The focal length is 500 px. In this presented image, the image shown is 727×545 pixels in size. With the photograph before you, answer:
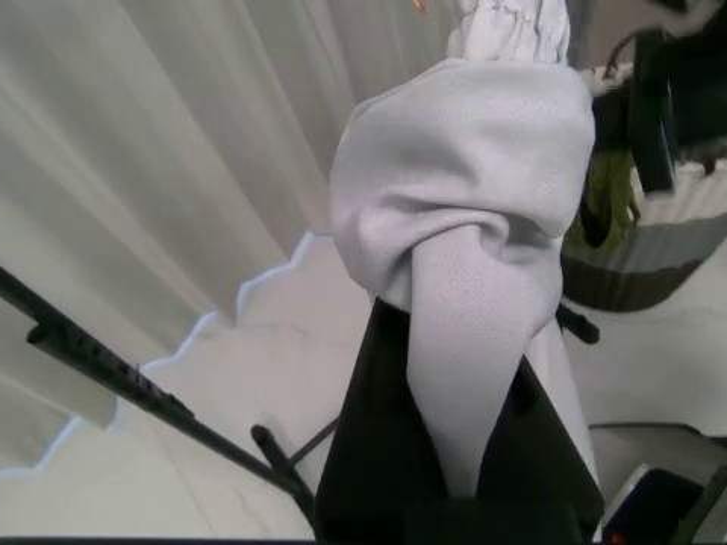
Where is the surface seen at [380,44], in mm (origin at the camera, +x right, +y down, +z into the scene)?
(47, -603, 1298)

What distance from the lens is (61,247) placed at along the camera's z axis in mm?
1048

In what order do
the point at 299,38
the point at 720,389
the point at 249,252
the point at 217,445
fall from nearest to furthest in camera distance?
the point at 217,445 < the point at 720,389 < the point at 299,38 < the point at 249,252

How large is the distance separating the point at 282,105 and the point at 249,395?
28.31 inches

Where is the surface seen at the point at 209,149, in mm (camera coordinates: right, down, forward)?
(-349, -281, 1135)

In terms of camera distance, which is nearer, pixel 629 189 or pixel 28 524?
pixel 629 189

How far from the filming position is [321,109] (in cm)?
125.9

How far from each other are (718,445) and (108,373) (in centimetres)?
85.3

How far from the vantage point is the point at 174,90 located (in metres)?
1.021

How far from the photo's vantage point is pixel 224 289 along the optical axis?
1368 millimetres

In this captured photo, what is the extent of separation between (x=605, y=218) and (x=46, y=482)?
4.581ft

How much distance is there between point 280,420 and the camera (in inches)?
46.67

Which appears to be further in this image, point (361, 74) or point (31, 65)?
point (361, 74)

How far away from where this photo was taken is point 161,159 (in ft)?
3.617

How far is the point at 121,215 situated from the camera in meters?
1.074

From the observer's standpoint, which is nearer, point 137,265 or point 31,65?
point 31,65

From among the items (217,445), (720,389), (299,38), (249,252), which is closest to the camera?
(217,445)

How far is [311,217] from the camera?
4.750 ft

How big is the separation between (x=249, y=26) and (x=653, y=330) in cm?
111.4

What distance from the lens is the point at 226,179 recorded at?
120.4 cm

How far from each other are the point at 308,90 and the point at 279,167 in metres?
0.209

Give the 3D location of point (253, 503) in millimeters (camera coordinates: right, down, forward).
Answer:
(-239, 505, 1079)

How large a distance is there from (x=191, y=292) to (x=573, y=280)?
936 millimetres
